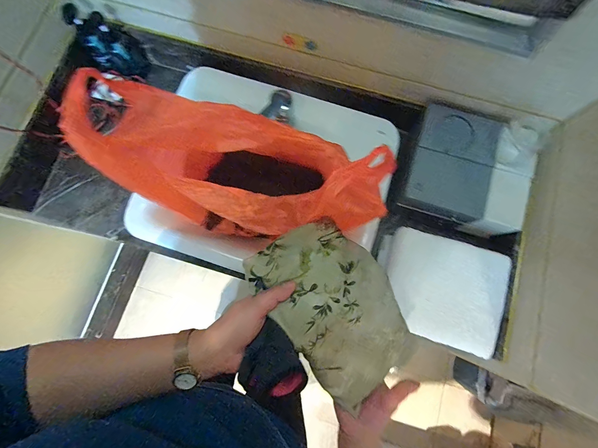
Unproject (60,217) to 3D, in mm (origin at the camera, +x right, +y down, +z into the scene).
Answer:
(-618, -17, 755)

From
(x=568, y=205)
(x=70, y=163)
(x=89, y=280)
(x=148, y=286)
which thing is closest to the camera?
(x=568, y=205)

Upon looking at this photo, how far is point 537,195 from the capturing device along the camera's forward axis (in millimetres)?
606

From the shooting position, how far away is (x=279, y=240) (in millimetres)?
373

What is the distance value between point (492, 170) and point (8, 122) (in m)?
1.141

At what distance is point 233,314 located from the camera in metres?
0.337

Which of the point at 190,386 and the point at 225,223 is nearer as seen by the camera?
the point at 190,386

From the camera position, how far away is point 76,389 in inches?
11.71

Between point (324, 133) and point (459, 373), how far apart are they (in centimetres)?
126.7

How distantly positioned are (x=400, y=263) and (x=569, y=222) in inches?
12.55

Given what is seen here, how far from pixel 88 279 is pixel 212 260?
891 millimetres

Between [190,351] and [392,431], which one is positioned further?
[392,431]

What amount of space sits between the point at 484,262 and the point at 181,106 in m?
0.644

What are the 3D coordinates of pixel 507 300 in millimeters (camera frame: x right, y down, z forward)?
(447, 163, 606)

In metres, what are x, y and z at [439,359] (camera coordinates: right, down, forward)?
(0.647, 0.625, 1.310)

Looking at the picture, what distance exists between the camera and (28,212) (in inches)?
29.87

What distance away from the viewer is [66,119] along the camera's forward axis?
1.197 feet

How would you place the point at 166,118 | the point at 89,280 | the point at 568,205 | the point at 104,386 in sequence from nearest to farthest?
the point at 104,386, the point at 166,118, the point at 568,205, the point at 89,280

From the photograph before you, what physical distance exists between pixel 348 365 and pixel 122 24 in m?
0.934

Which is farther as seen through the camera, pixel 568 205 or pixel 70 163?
pixel 70 163

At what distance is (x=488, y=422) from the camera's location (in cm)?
123.4

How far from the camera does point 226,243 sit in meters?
0.642

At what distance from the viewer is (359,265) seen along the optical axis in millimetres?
390
